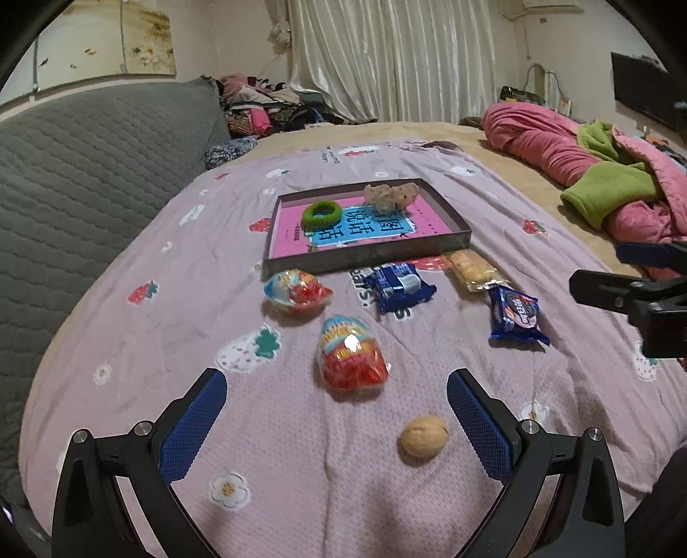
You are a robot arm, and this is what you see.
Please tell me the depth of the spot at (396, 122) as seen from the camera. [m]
About 1.358 metres
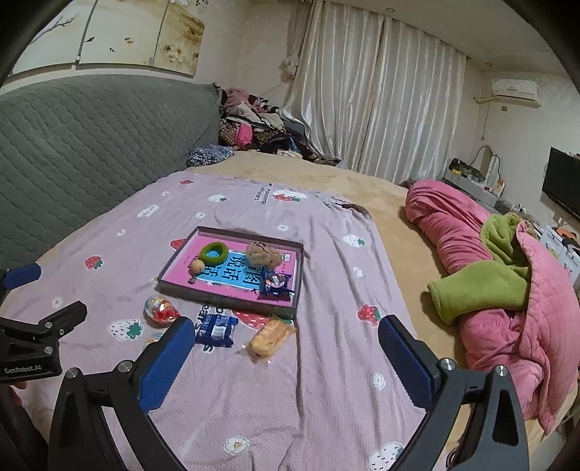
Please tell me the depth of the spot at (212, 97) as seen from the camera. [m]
About 1.384 metres
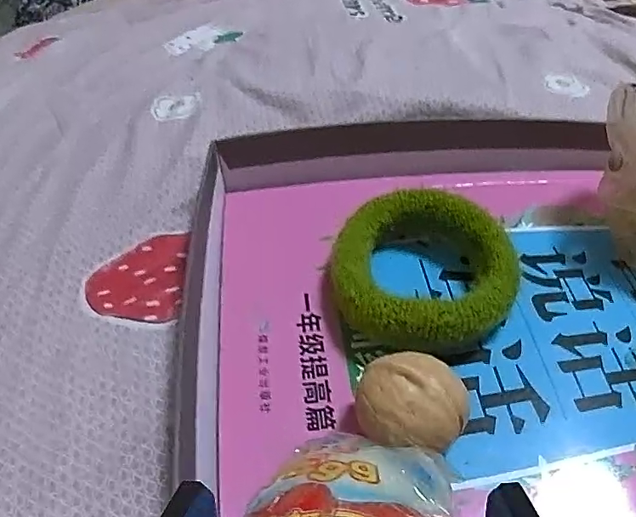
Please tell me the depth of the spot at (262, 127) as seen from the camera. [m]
About 0.298 metres
